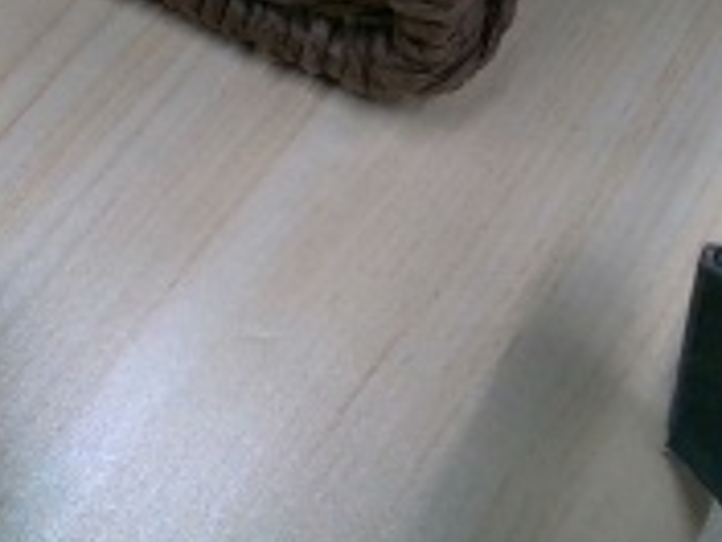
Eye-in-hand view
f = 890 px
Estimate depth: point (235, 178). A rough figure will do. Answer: roughly 15 cm
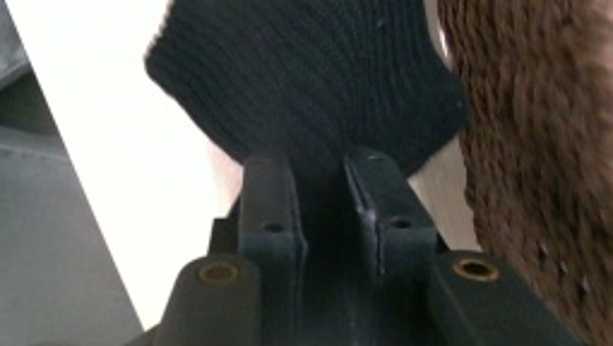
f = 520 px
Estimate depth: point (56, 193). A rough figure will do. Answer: roughly 35 cm
